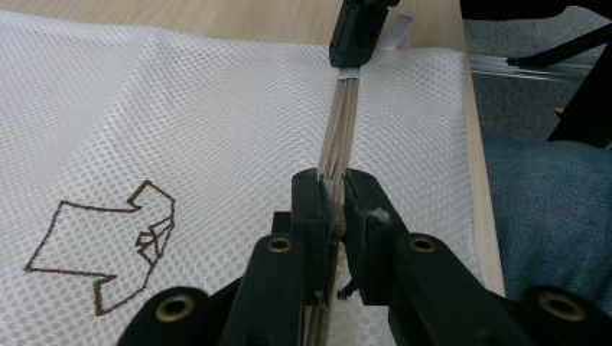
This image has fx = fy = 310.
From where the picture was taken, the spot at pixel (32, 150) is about 17.7 cm away.
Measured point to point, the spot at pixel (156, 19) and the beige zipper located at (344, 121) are 17.7 cm apart.
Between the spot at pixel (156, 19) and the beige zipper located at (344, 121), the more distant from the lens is the spot at pixel (156, 19).
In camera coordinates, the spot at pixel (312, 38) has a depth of 23.3 cm.
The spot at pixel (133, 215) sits 15.6 cm from the camera.
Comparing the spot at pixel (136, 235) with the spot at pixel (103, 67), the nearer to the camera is the spot at pixel (136, 235).
